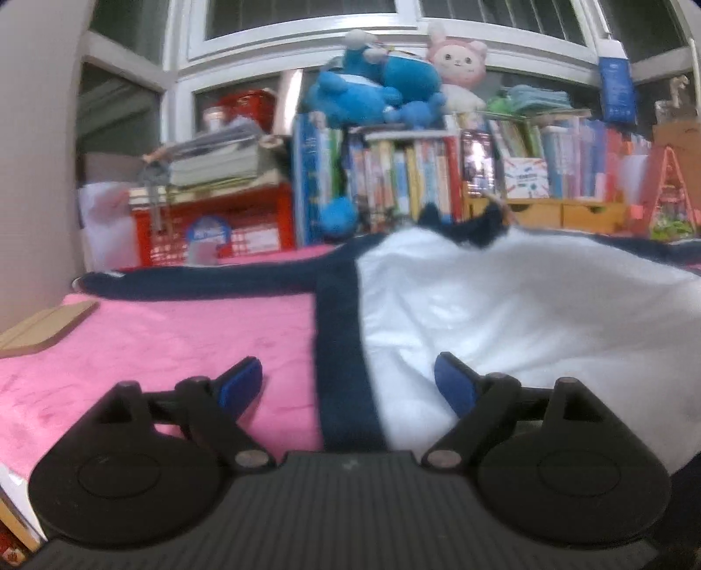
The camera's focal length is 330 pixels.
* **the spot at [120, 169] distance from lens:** 56.9 centimeters
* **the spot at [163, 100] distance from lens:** 71.3 centimeters
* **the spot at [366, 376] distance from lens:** 15.0 centimeters
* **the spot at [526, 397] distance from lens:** 8.2 centimeters
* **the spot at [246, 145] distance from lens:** 55.7 centimeters
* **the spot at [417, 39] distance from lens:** 69.3 centimeters
